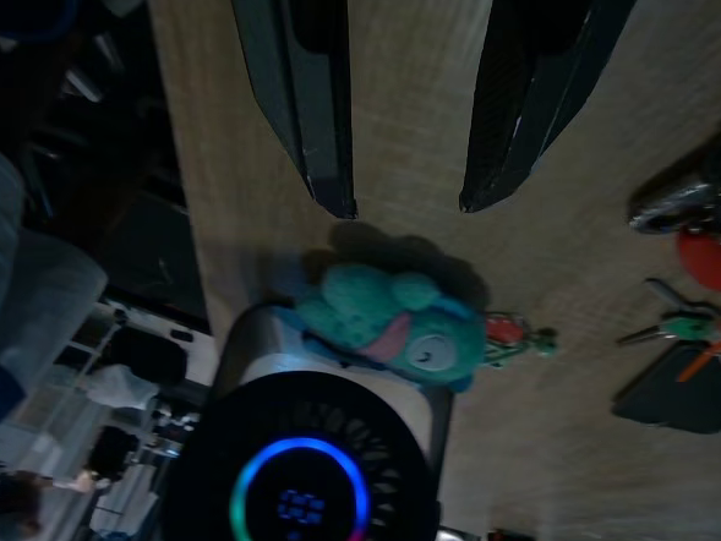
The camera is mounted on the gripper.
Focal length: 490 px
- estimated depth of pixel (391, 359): 23.5 cm.
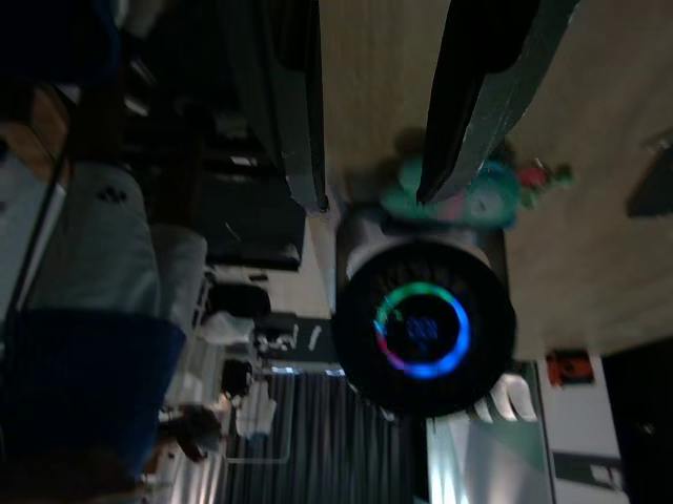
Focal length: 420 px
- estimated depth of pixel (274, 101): 6.9 cm.
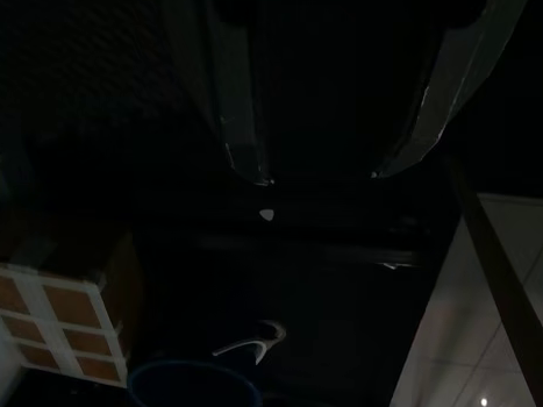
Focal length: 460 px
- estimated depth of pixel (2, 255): 80.9 cm.
